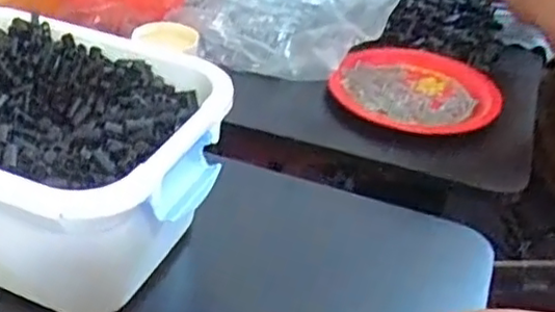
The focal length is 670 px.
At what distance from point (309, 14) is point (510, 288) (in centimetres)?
41.8

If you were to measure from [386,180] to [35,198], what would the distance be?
375mm

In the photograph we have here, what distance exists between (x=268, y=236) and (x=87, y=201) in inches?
8.55

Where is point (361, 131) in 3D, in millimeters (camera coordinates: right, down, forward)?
(79, -22, 674)

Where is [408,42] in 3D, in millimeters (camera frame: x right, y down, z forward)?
(148, -129, 820)

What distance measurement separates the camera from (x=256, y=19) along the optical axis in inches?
30.86

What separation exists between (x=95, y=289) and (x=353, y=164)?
0.31 m

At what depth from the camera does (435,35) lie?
83.0 cm

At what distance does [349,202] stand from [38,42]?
27.9cm

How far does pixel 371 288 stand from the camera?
544 millimetres

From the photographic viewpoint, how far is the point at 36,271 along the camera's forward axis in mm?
408

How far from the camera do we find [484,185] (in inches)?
24.80

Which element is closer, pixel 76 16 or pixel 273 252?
pixel 273 252

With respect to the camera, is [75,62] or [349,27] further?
[349,27]

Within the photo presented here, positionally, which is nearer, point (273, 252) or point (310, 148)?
point (273, 252)

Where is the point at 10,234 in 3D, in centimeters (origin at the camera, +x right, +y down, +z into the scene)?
(-16.2, 4.7, 39.2)

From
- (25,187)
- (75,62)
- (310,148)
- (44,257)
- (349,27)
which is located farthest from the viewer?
(349,27)

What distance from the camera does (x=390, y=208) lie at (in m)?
0.57

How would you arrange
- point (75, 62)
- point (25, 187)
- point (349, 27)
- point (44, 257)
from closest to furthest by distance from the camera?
point (25, 187) < point (44, 257) < point (75, 62) < point (349, 27)

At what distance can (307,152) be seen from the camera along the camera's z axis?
0.66 metres

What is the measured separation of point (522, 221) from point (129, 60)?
52.4 cm

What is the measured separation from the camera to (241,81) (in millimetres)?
708

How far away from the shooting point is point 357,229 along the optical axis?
1.778 feet
